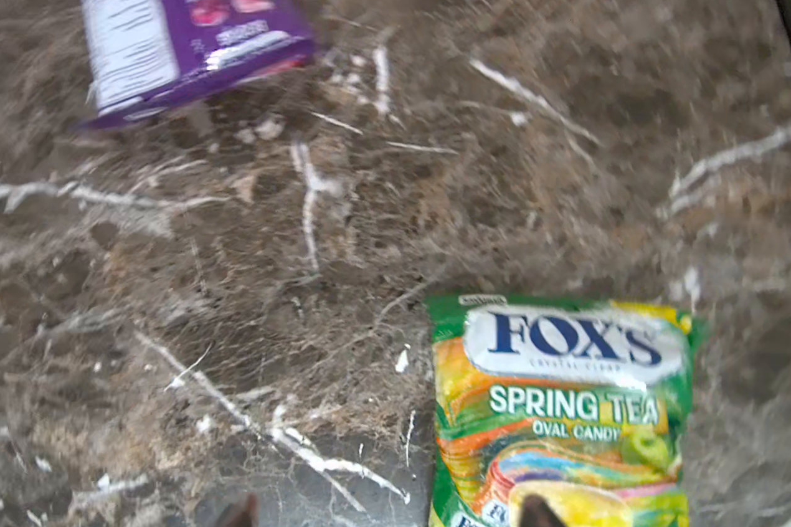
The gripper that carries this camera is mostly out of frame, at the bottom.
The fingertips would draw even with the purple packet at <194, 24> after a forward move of 186 mm.
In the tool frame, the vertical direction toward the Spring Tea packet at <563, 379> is down.
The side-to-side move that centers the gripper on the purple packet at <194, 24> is 95 mm left.
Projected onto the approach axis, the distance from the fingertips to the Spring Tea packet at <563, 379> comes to 83 mm.
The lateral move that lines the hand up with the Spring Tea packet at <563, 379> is 79 mm right.
